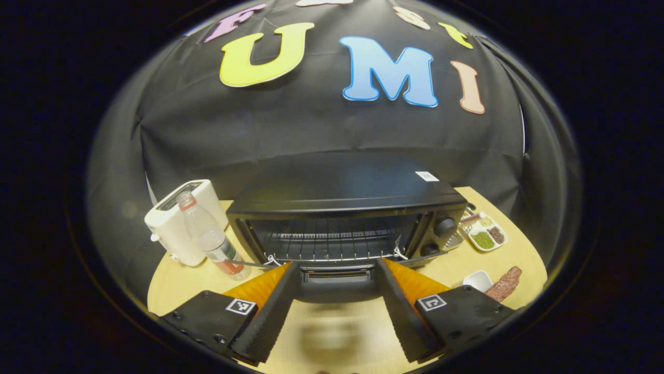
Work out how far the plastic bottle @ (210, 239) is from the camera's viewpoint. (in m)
0.203 m

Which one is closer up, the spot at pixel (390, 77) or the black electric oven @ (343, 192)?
the black electric oven @ (343, 192)

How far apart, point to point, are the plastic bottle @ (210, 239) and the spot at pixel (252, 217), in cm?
10.8 cm

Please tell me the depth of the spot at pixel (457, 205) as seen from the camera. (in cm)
18.7 cm

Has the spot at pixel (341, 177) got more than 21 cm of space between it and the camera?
yes

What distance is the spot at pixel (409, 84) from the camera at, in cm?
41.1 cm

